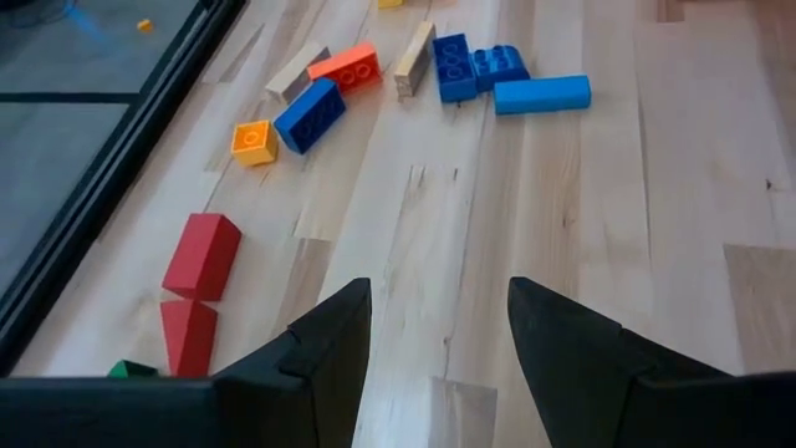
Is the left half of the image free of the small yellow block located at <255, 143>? no
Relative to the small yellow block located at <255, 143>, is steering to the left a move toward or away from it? toward
